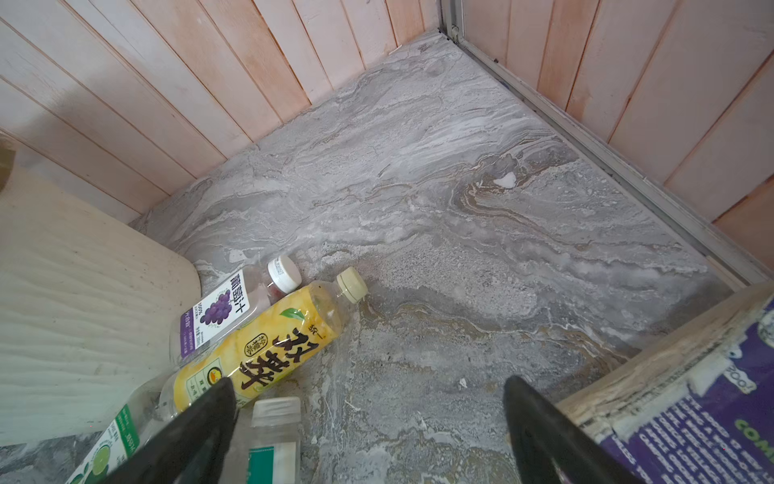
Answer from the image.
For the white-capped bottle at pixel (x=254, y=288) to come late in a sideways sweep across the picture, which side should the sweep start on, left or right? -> Right.
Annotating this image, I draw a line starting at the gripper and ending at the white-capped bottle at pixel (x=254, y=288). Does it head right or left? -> Left.
